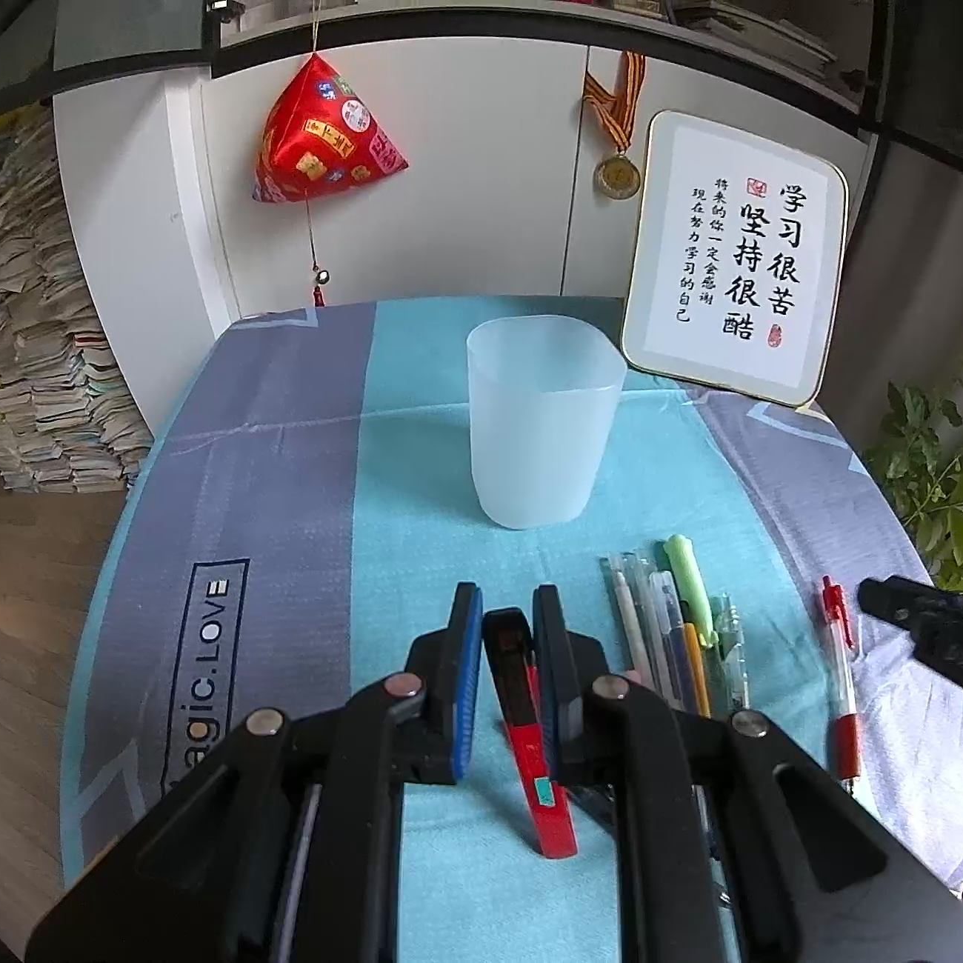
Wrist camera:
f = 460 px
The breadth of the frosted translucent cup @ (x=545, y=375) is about 3 inches.
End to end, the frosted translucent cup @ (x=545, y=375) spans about 4 inches.
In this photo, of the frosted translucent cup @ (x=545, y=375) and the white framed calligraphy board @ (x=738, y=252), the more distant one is the white framed calligraphy board.
